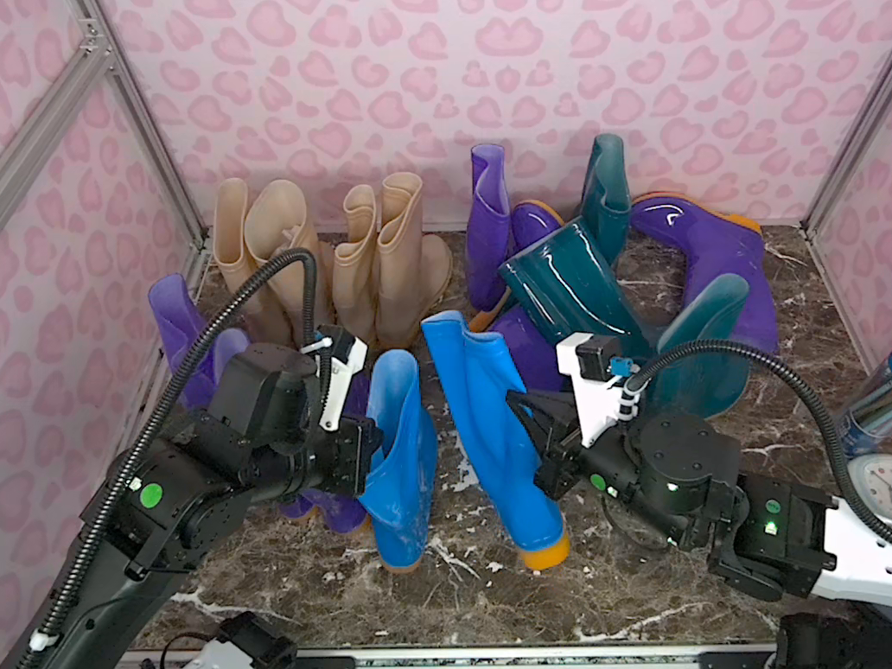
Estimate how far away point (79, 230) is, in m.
0.938
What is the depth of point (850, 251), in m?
1.173
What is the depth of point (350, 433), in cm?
57.2
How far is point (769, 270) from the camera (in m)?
1.171
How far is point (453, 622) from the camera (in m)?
0.800
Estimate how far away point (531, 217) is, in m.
0.981
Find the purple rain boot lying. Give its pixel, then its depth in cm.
(497, 232), 90.7 cm
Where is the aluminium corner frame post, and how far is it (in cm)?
(98, 57), 91.5 cm
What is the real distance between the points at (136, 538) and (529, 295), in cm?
59.1
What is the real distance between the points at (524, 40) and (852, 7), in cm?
48.1
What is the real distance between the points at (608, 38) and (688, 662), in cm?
86.1
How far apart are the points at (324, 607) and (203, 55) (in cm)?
81.4
